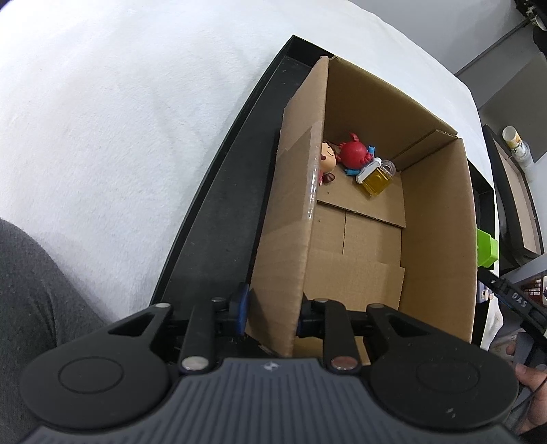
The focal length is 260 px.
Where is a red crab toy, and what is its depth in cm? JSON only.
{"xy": [354, 153], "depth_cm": 21.1}
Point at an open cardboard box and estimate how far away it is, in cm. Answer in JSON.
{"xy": [441, 222], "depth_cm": 18.5}
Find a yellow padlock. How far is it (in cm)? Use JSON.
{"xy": [376, 178], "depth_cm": 21.7}
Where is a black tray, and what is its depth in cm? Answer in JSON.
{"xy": [218, 212], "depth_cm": 19.7}
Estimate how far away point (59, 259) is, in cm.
15.0
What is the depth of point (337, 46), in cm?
30.6
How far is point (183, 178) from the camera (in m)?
0.194
